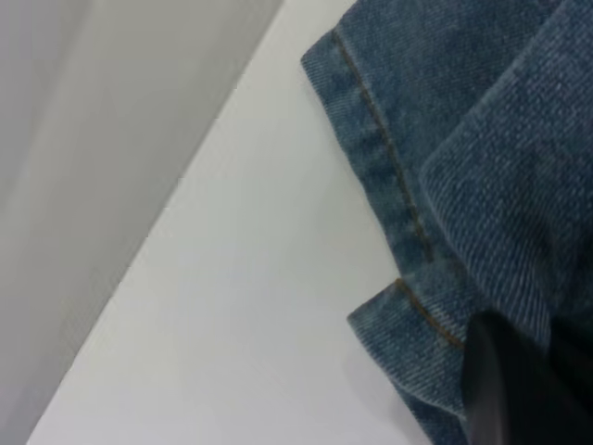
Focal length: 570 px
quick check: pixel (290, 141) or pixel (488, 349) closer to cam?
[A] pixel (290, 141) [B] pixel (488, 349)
[B] pixel (488, 349)

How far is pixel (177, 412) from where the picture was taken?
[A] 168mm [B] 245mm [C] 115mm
[B] 245mm

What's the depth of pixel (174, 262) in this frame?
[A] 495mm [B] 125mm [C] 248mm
[C] 248mm

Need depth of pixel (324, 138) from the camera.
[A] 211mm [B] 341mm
[A] 211mm

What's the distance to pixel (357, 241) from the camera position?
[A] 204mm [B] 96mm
[A] 204mm

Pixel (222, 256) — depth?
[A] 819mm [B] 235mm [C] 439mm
[B] 235mm

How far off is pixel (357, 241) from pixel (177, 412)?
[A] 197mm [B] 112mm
[B] 112mm

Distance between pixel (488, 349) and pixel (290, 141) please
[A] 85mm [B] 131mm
[B] 131mm

